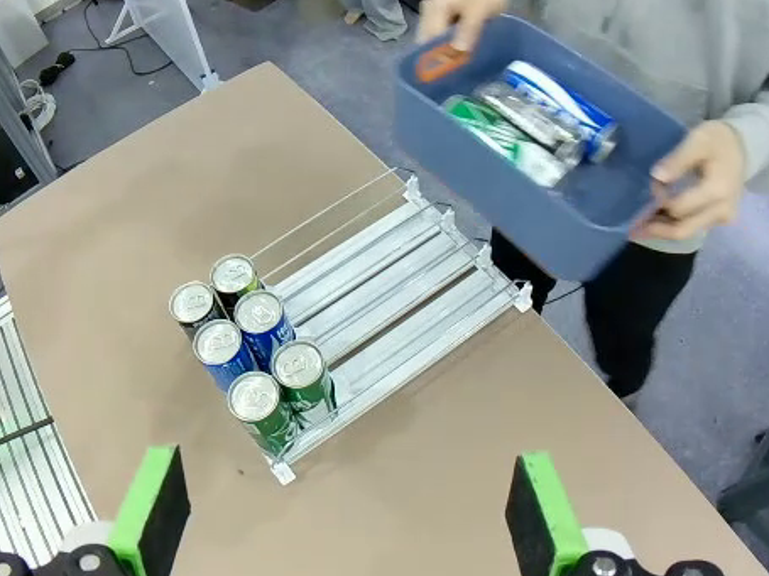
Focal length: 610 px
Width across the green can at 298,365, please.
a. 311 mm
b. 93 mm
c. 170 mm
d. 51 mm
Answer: d.
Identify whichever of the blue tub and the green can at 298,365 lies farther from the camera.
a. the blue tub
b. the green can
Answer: b.
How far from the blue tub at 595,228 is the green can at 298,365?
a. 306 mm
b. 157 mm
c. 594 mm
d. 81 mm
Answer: a.
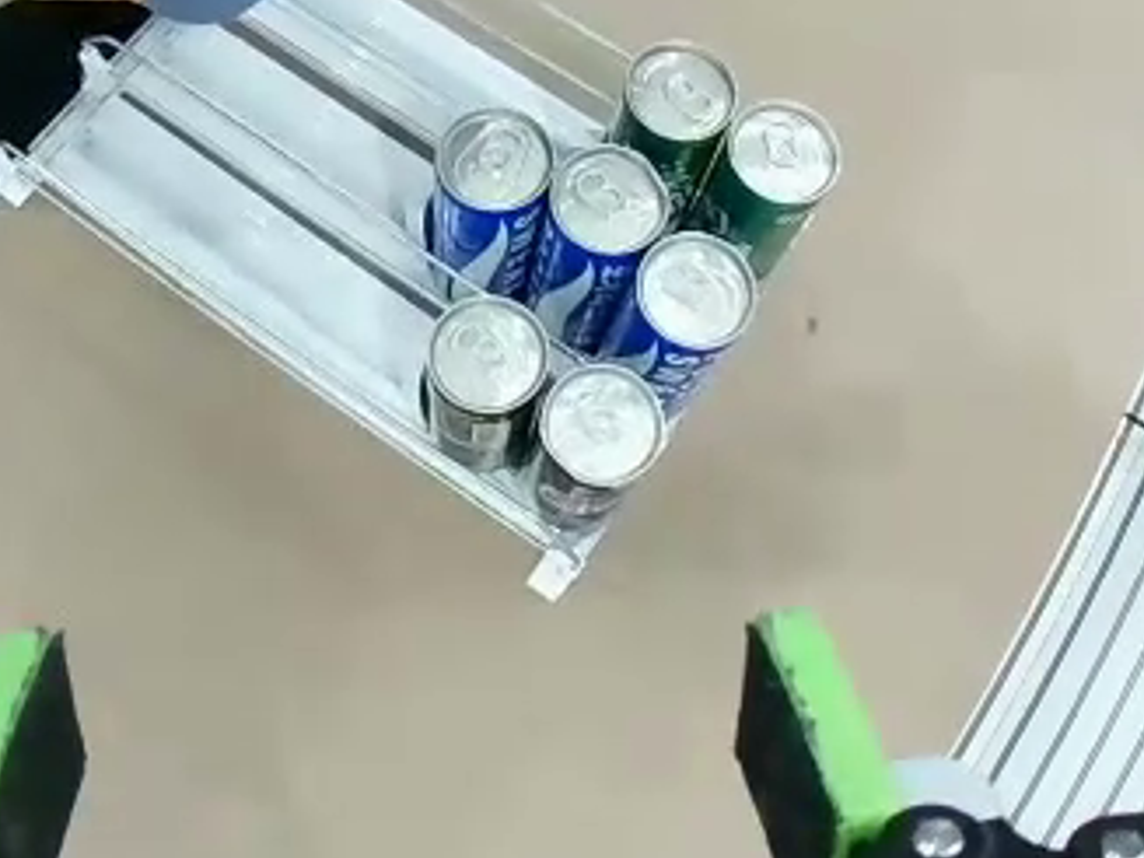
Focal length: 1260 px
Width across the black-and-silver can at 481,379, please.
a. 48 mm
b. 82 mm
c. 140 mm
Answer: a.
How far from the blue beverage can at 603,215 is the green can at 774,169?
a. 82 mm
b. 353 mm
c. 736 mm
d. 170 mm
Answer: a.
